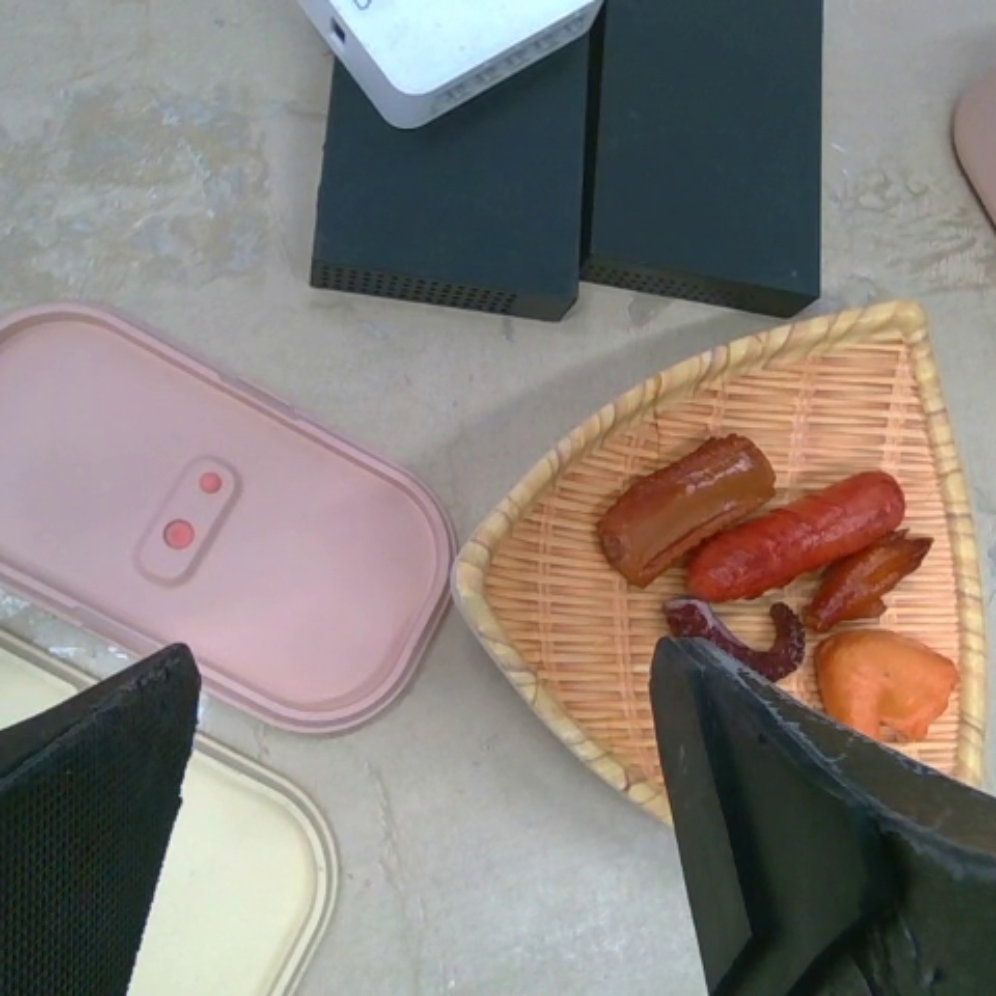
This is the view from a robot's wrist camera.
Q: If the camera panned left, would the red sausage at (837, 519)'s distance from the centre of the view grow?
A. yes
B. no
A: A
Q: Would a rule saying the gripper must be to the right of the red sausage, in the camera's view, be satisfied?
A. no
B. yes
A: A
